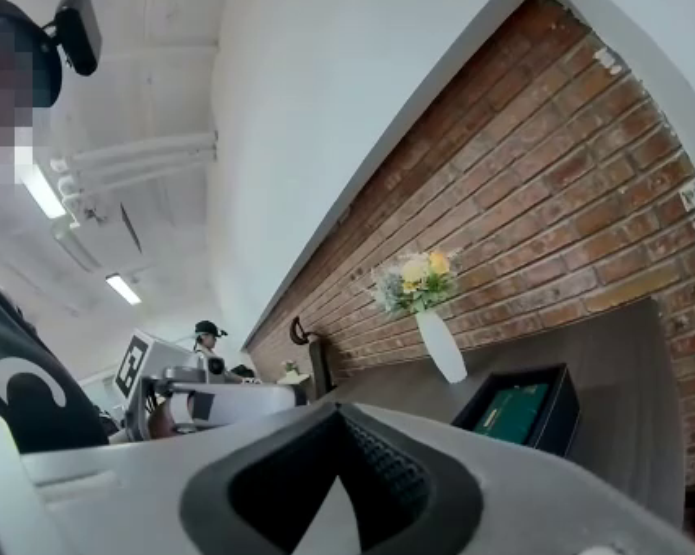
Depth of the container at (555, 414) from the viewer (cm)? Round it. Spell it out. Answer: twenty centimetres
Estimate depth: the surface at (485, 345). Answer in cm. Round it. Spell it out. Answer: sixty-eight centimetres
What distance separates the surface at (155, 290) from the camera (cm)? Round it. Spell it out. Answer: three hundred seventy-two centimetres
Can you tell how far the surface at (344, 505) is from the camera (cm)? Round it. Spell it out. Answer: thirty-six centimetres
